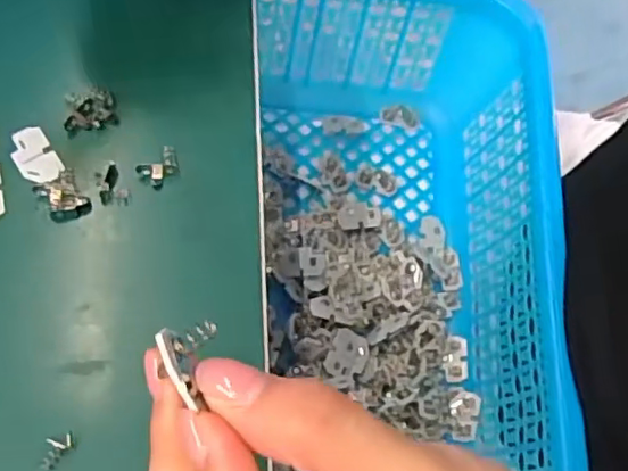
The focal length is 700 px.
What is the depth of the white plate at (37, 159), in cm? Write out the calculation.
Edge pixels: (18, 130), (51, 182)
Physical size ≈ 2.5 cm
Apparent size = √((51 - 18)² + (182 - 130)²) = 62 px
Distance from the camera = focal length · physical size / apparent size = 700 · 2.5 / 62 = 28.2 cm
